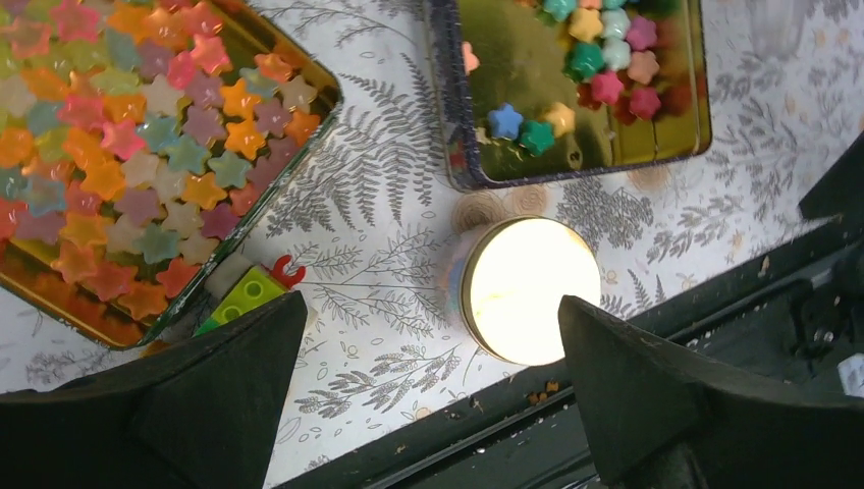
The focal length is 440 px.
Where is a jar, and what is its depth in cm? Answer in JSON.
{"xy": [531, 290], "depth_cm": 23.9}
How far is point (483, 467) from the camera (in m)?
0.310
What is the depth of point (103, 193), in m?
0.232
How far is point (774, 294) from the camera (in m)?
0.384
